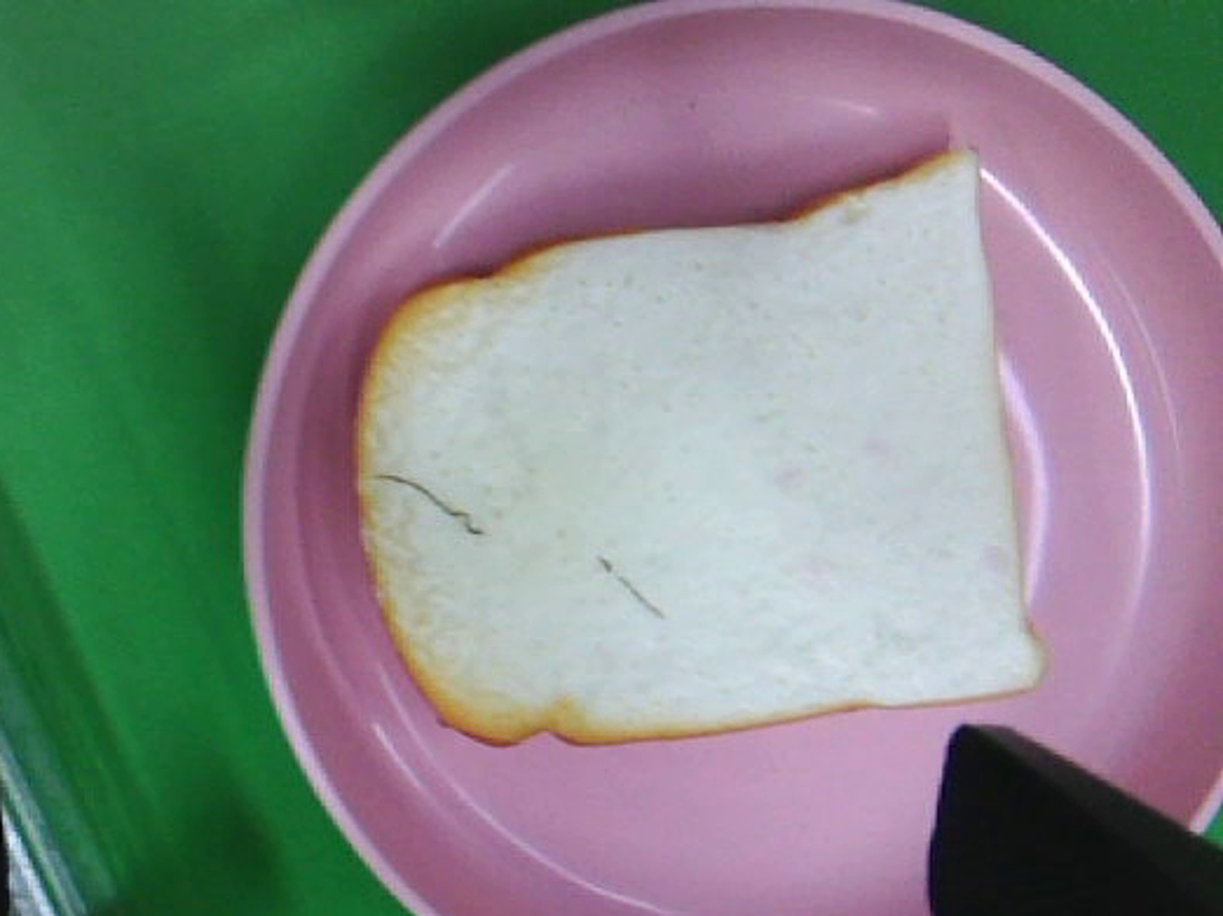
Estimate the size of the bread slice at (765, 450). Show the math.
True span: about 13.0 cm
Edges: (361, 505), (1002, 419)
Span in pixels = sqrt((1002 - 361)^2 + (505 - 419)^2) = 647 px
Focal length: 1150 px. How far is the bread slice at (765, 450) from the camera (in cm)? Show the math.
Distance from the camera = focal length * true span / span in pixels = 1150 * 13.0 / 647 = 23.1 cm
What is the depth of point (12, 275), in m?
0.25
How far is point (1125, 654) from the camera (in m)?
0.25
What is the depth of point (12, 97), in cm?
24.6
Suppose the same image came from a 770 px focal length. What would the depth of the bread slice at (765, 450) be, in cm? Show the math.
Distance from the camera = focal length * true span / span in pixels = 770 * 13.0 / 647 = 15.5 cm
